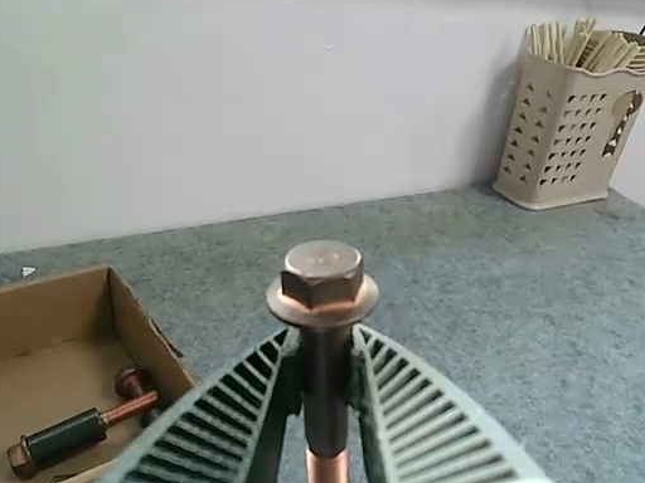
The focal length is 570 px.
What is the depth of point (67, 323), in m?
0.35
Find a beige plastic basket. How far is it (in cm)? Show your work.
Pixel: (575, 116)
Opposite edges: (555, 206), (587, 72)
Size in the image = √((587 − 555)² + (206 − 72)²) = 138 px
True size ≈ 15.8 cm
Distance = focal length × true size ÷ size in the image = 570 × 15.8 ÷ 138 = 65.3 cm
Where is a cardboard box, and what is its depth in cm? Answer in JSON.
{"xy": [34, 350], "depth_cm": 34.6}
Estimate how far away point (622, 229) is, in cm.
64.7
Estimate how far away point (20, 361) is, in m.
0.34
